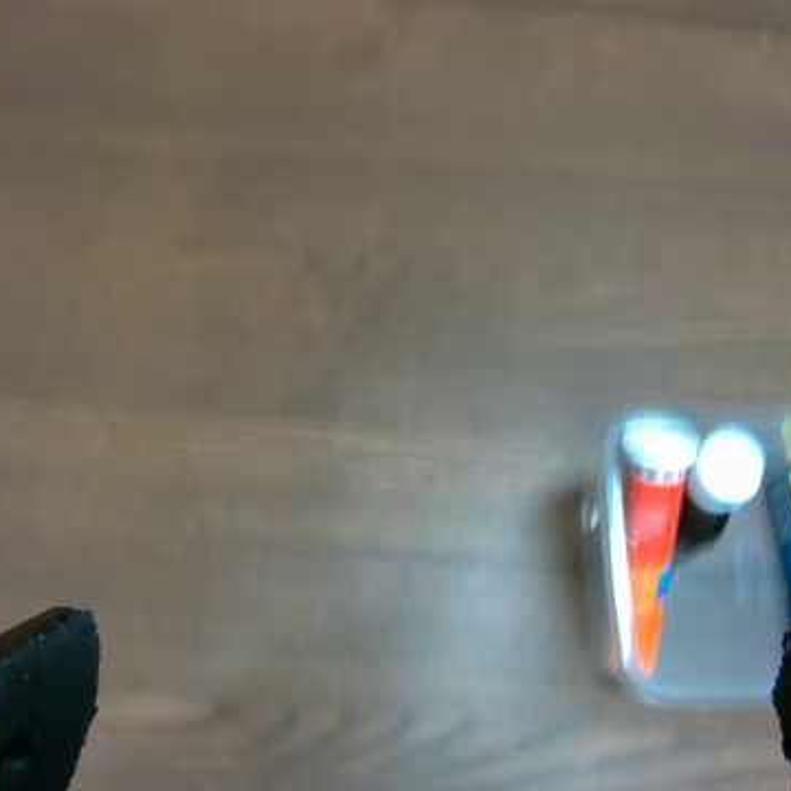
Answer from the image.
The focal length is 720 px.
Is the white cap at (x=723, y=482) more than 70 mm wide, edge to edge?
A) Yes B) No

B) No

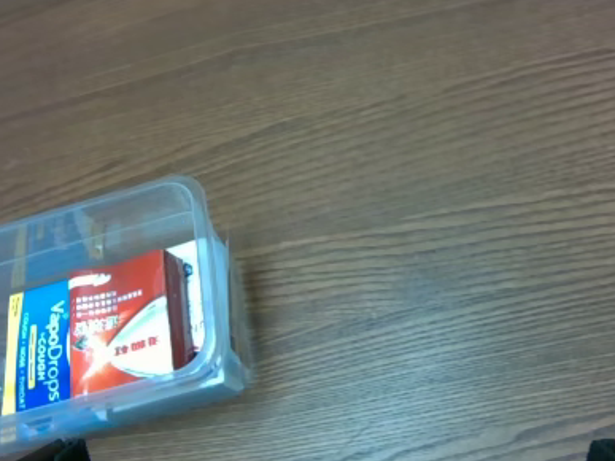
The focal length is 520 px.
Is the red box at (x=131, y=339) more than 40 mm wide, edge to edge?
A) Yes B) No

A) Yes

